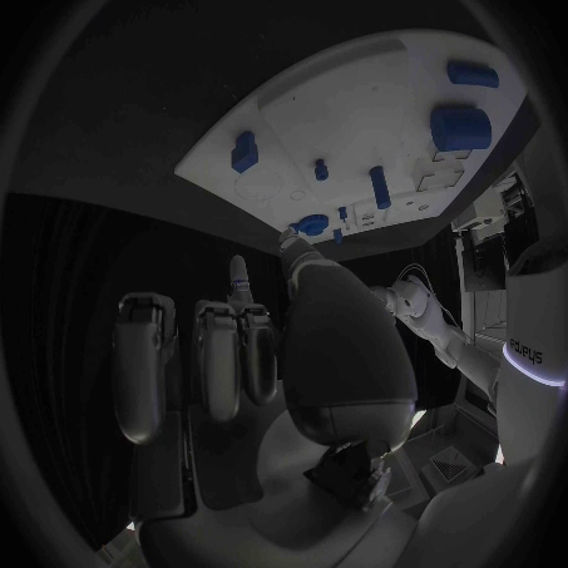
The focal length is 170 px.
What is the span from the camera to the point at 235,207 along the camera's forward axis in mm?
249

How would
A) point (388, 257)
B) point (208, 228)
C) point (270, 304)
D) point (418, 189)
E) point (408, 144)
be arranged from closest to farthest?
point (408, 144)
point (418, 189)
point (208, 228)
point (270, 304)
point (388, 257)

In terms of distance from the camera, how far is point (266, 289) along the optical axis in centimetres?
82.9

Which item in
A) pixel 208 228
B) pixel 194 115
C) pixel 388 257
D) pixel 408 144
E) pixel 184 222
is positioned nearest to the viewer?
pixel 194 115

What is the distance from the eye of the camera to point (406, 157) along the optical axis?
0.511 ft

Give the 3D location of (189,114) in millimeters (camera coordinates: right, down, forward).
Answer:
(-76, -113, 98)

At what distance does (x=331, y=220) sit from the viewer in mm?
334

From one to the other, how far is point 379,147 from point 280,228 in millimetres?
242

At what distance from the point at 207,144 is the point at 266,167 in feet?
0.225

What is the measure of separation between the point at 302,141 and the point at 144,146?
150mm

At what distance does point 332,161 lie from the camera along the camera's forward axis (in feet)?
0.499

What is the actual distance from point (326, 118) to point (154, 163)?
6.79 inches

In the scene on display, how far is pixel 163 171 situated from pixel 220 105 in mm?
95

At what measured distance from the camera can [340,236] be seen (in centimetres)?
38.7

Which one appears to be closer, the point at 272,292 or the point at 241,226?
the point at 241,226

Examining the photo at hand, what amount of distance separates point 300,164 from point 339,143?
43 millimetres

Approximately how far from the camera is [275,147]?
0.478 ft

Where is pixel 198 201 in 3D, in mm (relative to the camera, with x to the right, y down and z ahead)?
(-123, -97, 214)

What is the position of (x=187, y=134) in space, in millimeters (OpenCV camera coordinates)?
(-87, -110, 115)

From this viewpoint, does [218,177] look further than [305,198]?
No

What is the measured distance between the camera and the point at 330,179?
0.602 feet

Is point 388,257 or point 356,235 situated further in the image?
point 388,257

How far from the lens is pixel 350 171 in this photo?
168 mm
